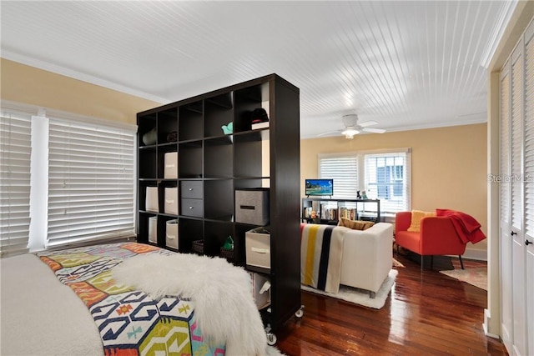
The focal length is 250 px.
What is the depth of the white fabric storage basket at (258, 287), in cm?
217.6
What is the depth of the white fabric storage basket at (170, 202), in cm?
285.0
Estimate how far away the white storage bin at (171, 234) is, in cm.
286.7
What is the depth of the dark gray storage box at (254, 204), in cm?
218.8
